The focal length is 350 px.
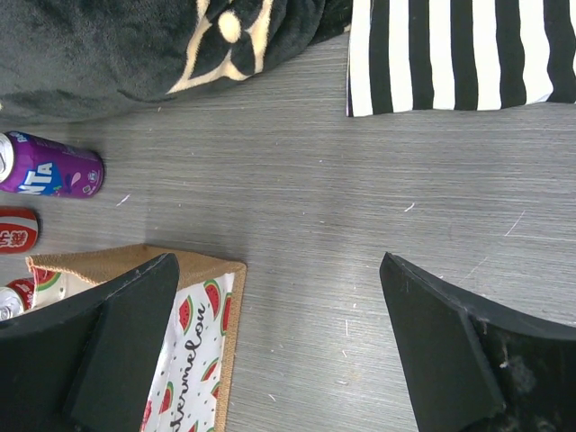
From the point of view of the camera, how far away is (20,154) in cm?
35.3

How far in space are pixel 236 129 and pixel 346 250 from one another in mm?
184

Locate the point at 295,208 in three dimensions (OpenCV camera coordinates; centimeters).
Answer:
(1.3, -1.3, 38.0)

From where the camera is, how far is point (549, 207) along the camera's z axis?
0.312 m

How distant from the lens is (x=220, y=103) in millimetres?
411

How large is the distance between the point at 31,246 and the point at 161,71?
0.338 meters

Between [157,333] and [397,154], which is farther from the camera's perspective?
[397,154]

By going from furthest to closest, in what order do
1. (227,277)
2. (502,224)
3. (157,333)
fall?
(227,277)
(502,224)
(157,333)

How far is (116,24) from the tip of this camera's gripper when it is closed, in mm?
225

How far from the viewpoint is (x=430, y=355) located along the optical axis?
4.00 inches

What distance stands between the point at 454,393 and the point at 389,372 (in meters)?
0.286

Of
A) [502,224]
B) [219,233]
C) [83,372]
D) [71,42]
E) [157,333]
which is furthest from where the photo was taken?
[219,233]

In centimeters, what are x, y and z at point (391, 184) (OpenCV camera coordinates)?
(10.8, -3.5, 35.2)

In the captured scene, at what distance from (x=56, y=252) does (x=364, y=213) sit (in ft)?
1.346

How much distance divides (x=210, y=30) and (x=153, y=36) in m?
0.051

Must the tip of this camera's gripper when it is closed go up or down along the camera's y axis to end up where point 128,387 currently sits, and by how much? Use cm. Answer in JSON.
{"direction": "down", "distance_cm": 3.2}

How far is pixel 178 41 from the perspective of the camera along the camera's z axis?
0.286m

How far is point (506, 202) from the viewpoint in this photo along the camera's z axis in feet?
1.055

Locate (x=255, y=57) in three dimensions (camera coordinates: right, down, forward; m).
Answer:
(-0.027, -0.159, 0.343)

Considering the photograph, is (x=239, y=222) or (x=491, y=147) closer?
(x=491, y=147)

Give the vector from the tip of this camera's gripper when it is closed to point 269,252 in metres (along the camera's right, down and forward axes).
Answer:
(-0.013, 0.018, 0.238)

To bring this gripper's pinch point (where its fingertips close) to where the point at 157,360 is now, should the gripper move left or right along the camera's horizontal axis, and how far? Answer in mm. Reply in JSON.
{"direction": "left", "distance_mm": 43}

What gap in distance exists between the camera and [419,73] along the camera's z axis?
33.2cm

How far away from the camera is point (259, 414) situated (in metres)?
0.384

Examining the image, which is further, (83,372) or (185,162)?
(185,162)

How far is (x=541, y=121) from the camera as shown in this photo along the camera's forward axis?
0.315m
